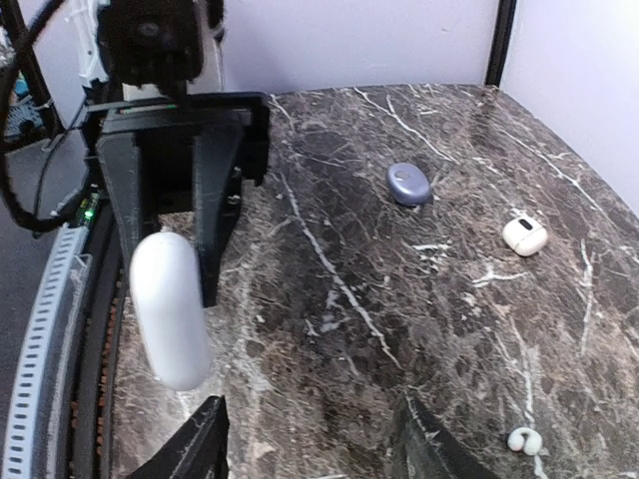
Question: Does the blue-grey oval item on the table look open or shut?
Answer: It looks shut.

Question: What is the depth value of the surface at (x=507, y=461) (cm)?
Answer: 19.3 cm

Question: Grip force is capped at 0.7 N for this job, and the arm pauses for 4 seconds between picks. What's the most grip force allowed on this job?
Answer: 0.7 N

Question: What's the camera depth reading for the hook-shaped earbud at (x=523, y=439) (cm)?
Answer: 19.7 cm

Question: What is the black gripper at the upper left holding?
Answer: A smooth white object with rounded ends

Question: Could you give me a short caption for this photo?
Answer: A black robot gripper and a few small smooth objects are seen over a brown marble-patterned surface.

